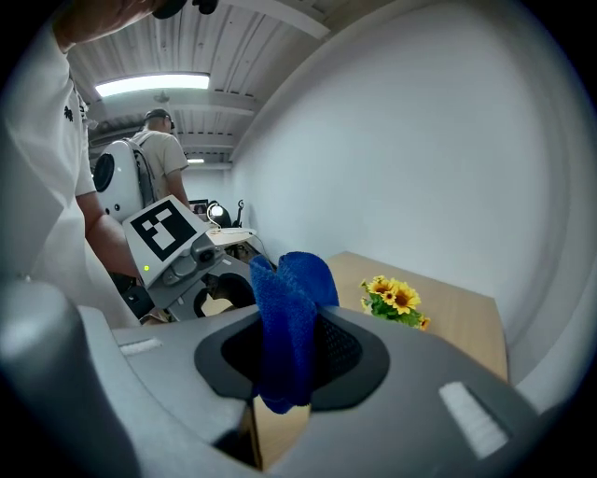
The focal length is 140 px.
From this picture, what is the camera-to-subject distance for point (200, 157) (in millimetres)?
3621

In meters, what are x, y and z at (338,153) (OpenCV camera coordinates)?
(0.300, -0.626, 0.957)

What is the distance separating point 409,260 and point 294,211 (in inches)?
46.92

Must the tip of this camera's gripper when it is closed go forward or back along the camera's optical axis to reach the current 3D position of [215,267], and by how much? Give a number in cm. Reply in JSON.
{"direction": "forward", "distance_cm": 4.7}

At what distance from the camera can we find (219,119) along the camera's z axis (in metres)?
2.352

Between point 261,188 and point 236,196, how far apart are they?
174.4 cm

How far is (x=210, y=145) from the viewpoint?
2953 mm

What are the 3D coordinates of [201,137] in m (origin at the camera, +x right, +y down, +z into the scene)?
(-2.518, -2.549, 2.766)

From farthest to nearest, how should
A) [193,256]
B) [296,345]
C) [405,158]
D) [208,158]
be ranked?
[208,158] > [405,158] > [193,256] > [296,345]

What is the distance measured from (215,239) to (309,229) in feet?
3.513

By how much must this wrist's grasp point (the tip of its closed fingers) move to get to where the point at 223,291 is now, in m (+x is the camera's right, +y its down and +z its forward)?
(-0.092, 0.020, 0.060)

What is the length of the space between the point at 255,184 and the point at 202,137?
2385 millimetres

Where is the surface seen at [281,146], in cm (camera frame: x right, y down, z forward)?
(-21.3, -111.4, 156.1)

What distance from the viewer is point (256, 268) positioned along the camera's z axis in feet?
0.323

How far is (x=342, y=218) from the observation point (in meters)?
1.037

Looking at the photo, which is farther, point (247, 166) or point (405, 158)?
point (247, 166)

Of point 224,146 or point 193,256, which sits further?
point 224,146

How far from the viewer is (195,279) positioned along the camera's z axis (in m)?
0.130

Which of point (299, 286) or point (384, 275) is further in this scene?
point (384, 275)

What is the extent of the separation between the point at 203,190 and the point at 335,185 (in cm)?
471.6

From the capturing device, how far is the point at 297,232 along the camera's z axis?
1.587 metres

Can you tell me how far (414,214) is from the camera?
0.620 metres

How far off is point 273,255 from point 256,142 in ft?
6.503

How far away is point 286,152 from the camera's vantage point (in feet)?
4.889

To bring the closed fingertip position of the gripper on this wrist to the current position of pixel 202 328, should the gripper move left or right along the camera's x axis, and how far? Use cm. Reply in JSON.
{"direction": "left", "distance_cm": 4.4}

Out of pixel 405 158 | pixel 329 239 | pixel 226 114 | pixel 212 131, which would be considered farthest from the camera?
pixel 212 131

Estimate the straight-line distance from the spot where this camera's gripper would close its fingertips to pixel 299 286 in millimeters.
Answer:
21
